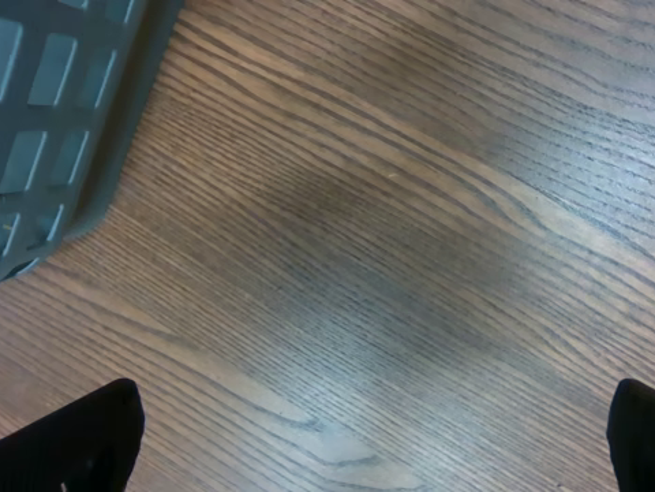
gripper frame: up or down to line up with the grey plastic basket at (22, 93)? up
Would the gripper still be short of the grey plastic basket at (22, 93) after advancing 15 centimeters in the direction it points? no
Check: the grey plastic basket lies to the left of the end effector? yes
